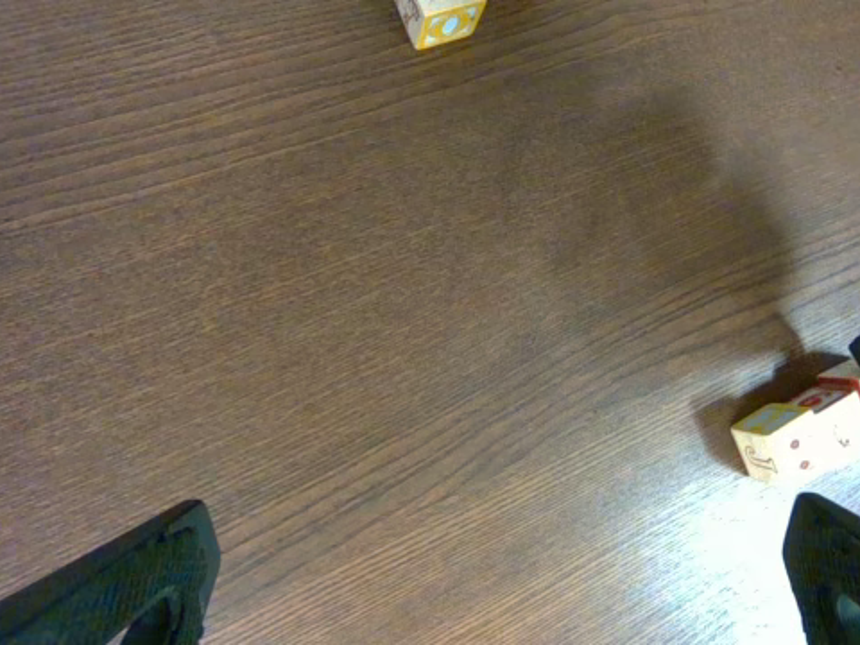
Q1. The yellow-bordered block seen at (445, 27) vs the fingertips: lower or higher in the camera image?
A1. higher

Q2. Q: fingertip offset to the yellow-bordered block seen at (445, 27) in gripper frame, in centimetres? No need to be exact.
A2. 3 to the left, then 8 up, then 22 forward

